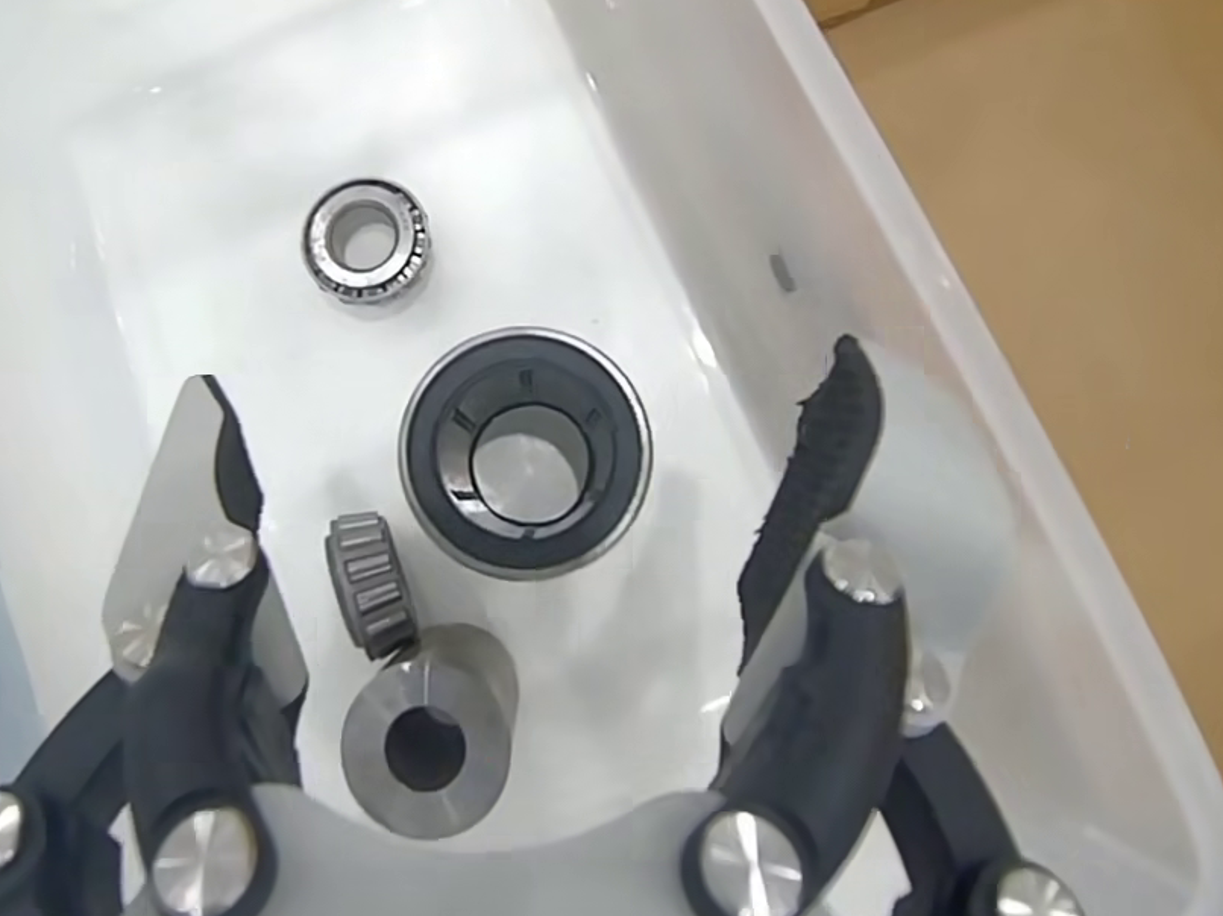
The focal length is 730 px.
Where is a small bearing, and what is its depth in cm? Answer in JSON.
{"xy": [363, 217], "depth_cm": 21.7}
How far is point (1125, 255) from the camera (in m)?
0.207
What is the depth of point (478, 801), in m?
0.155
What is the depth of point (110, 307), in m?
0.228
